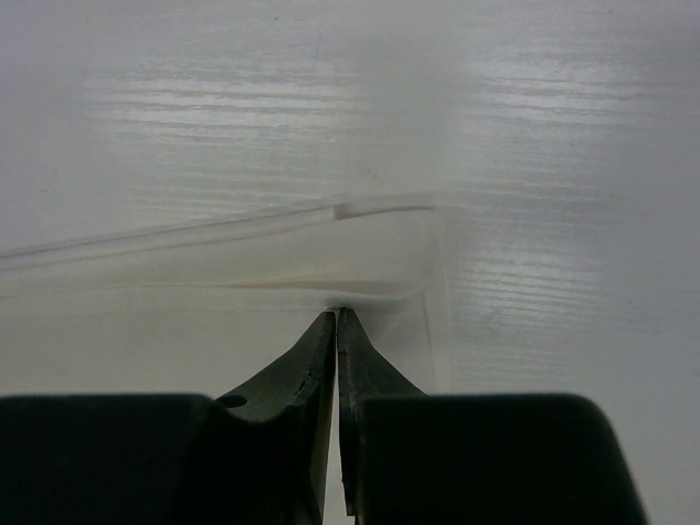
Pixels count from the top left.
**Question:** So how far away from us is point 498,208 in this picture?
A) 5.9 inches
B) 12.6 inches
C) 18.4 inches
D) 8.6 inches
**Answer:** A)

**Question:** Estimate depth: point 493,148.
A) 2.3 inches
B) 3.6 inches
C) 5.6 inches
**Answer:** C)

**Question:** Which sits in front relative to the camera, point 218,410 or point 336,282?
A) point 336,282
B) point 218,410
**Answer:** B)

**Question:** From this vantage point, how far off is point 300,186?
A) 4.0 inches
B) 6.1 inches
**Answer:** B)

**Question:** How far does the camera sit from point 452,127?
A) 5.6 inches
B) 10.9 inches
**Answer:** A)

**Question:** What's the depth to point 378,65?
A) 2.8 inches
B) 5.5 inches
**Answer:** B)

